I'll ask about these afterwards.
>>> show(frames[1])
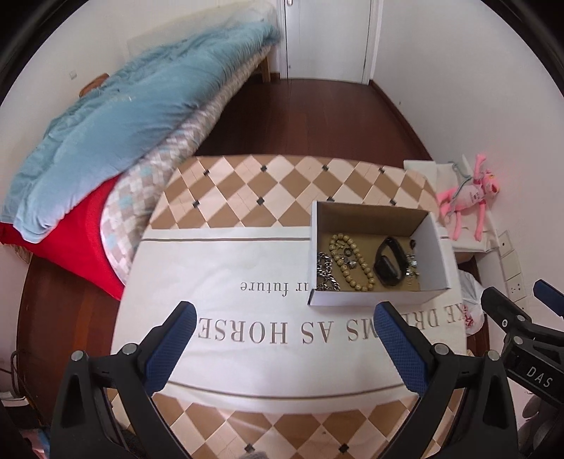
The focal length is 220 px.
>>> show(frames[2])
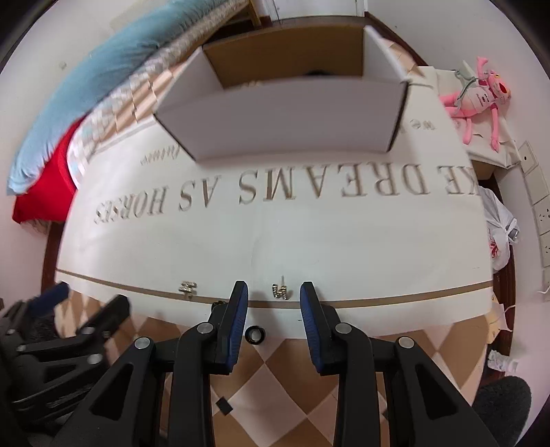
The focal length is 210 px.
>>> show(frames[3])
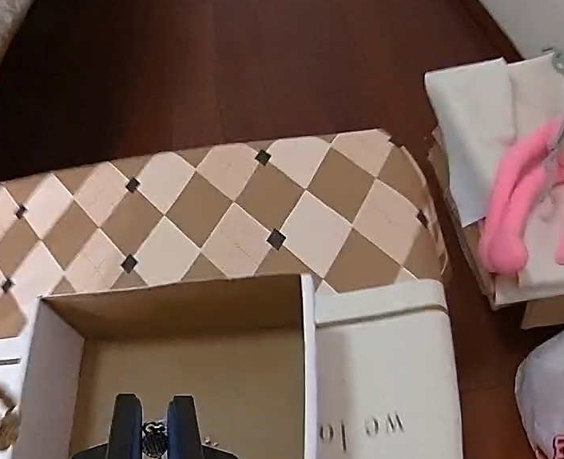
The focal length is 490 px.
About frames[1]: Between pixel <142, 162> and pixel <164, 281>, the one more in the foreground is pixel <164, 281>.
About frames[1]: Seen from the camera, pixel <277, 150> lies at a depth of 44.4 inches.
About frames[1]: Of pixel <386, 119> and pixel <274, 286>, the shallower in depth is pixel <274, 286>.
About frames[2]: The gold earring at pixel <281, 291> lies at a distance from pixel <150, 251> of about 4.9 inches.
